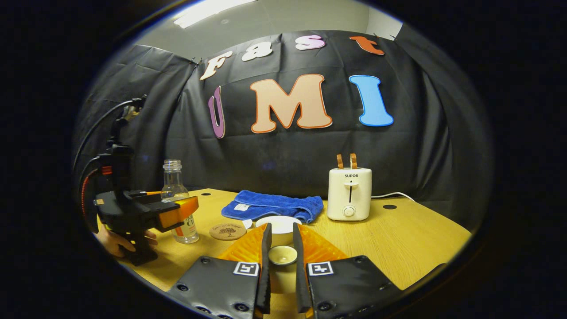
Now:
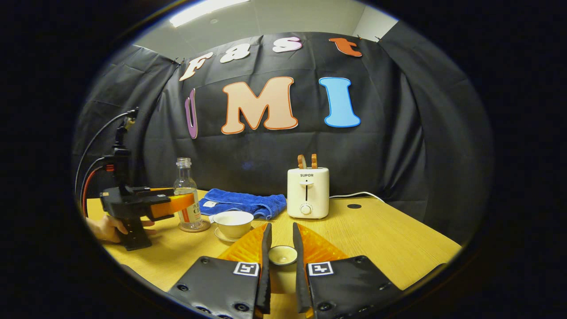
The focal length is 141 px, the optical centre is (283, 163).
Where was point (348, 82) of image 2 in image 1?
[377, 80]
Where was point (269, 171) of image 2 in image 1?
[303, 172]
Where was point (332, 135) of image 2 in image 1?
[367, 134]
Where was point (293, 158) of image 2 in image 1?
[328, 158]
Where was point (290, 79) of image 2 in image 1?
[321, 77]
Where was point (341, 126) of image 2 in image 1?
[375, 124]
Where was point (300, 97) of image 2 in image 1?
[332, 95]
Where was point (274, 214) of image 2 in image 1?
[314, 217]
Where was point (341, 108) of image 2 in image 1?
[374, 107]
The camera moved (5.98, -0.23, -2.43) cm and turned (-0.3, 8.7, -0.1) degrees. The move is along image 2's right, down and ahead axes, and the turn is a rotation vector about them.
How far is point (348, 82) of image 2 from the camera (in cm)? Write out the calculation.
Match in image 1: (377, 80)
Lens distortion: too large to triangulate
Depth ~ 53.9 cm
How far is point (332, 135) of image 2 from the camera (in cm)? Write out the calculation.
Match in image 1: (367, 134)
Lens distortion: too large to triangulate
Depth ~ 57.8 cm
